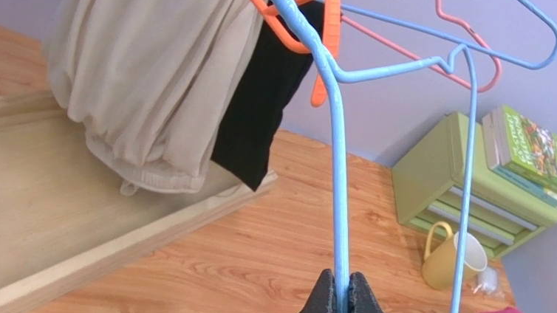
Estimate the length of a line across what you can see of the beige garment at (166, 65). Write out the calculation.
Real span ≈ 19.4 cm
Edge pixels: (54, 23), (233, 90)
Apparent span = √((233 − 54)² + (90 − 23)²) = 191 px
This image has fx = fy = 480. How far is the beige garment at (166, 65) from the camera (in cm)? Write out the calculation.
Depth = focal length × real span / apparent span = 480 × 19.4 / 191 = 48.8 cm
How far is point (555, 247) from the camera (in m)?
1.035
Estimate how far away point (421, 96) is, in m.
0.907
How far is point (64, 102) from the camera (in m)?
0.513
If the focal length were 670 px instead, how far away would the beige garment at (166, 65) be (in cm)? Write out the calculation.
Depth = focal length × real span / apparent span = 670 × 19.4 / 191 = 68.1 cm
